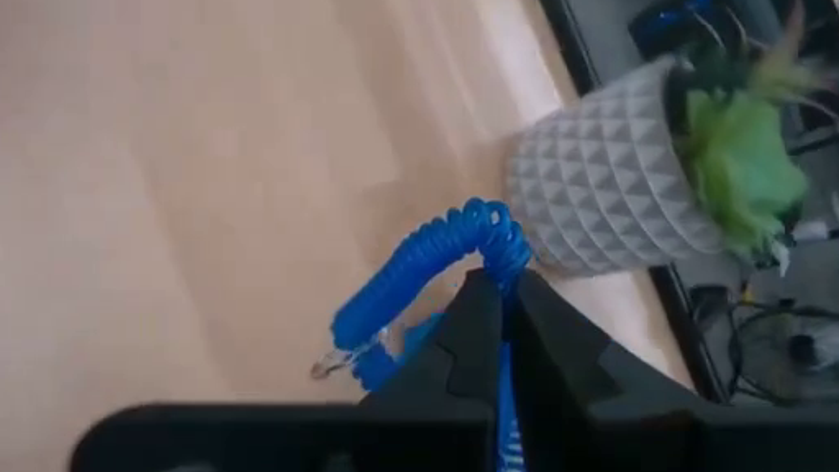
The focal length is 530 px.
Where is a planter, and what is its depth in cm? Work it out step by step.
Position in the image: (608, 213)
Edges: (583, 99), (628, 267)
Size in pixels = sqrt((628 - 583)^2 + (267 - 99)^2) = 174 px
True size: about 11.9 cm
Distance = focal length * true size / size in pixels = 530 * 11.9 / 174 = 36.2 cm
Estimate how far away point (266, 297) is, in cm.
25.3
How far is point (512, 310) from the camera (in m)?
0.09
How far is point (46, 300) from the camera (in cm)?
19.6
